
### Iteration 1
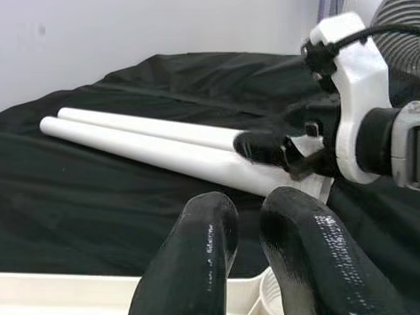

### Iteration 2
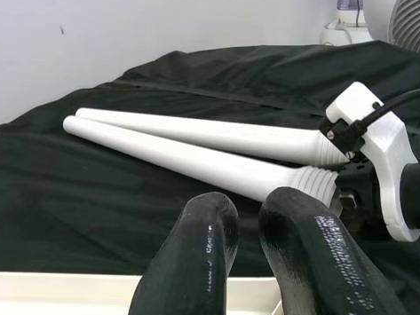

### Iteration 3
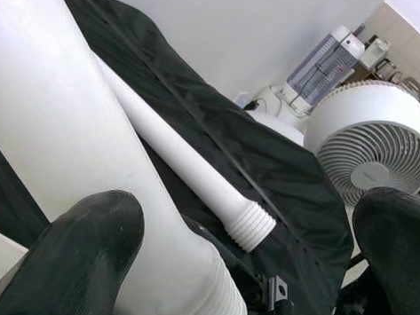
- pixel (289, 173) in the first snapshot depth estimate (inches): 11.7
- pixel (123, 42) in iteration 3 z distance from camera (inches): 20.9
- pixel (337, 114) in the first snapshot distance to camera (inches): 10.3
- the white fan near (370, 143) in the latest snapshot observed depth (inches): 26.8
